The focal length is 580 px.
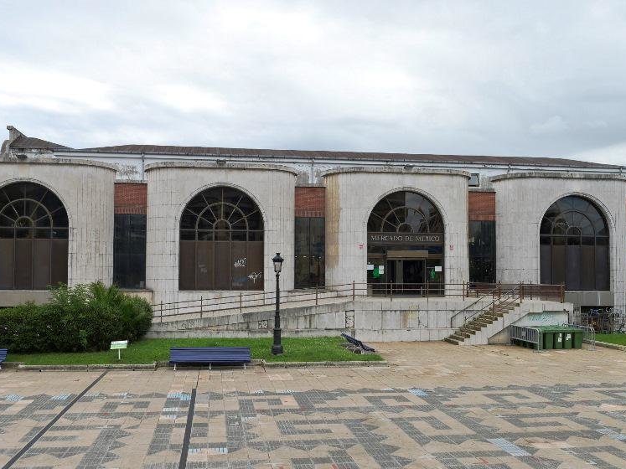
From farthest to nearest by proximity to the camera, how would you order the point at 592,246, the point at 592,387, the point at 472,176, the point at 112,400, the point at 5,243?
the point at 472,176 → the point at 592,246 → the point at 5,243 → the point at 592,387 → the point at 112,400

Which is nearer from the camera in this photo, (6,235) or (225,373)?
(225,373)

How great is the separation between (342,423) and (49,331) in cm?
1188

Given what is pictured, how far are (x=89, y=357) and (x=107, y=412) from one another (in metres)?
6.63

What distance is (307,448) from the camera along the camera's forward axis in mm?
10372

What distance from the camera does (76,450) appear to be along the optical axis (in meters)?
9.95

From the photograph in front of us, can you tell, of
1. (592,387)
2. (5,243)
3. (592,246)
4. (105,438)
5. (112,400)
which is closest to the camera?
(105,438)

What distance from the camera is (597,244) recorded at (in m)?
31.3

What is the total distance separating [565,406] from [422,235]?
16062mm

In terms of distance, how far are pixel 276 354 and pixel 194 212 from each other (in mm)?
10813

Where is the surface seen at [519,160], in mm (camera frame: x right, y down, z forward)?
(17765, -6412, 51550)

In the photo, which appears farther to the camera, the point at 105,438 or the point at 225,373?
the point at 225,373

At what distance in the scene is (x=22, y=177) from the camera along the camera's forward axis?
26.0m

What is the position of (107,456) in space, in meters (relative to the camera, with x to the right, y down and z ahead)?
(-3.49, 3.78, 9.70)

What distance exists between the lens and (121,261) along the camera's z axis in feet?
91.7

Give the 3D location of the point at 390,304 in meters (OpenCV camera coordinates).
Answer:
(3.28, 2.99, 25.15)

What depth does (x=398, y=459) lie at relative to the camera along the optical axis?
9942 millimetres

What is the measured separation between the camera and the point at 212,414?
12.4m

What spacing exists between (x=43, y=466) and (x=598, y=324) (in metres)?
27.8

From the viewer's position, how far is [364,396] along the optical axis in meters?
14.4

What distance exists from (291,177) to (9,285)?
46.7 feet

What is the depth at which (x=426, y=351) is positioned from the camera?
22.3 m

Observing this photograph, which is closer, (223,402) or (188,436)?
(188,436)
